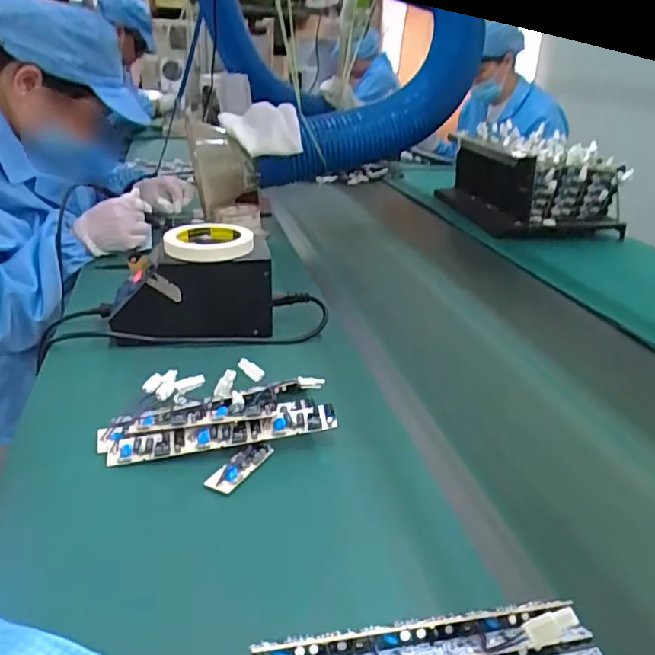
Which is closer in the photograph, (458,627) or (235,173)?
(458,627)

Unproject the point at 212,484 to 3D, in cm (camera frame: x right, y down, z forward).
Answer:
(-9.1, 12.4, 46.6)

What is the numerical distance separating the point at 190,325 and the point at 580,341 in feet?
1.593

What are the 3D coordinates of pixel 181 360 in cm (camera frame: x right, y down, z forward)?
(-17.4, 3.9, 70.2)

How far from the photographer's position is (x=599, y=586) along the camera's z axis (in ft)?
1.564

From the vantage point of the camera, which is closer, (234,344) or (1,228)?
(234,344)

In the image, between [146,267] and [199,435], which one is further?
[146,267]

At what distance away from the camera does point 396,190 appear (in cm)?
170.2

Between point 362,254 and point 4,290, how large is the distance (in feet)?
1.956

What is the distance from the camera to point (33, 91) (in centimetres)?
106.1

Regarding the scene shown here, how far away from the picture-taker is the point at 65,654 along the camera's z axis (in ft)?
0.901

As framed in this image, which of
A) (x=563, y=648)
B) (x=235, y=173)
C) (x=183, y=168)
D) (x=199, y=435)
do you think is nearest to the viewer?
(x=563, y=648)

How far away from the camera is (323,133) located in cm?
112.9

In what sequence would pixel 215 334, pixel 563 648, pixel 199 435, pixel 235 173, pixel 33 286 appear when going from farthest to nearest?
1. pixel 235 173
2. pixel 33 286
3. pixel 215 334
4. pixel 199 435
5. pixel 563 648

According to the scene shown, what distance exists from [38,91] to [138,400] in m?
0.791

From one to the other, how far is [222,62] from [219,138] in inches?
17.18

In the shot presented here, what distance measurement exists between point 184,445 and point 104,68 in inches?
33.24

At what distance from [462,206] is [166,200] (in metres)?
0.686

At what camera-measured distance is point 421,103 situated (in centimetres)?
119.5

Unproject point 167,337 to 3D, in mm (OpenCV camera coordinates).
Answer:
(-187, 12, 686)

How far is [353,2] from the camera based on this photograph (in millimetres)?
1754

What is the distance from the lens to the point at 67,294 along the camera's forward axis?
960mm

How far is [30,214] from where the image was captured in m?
0.989
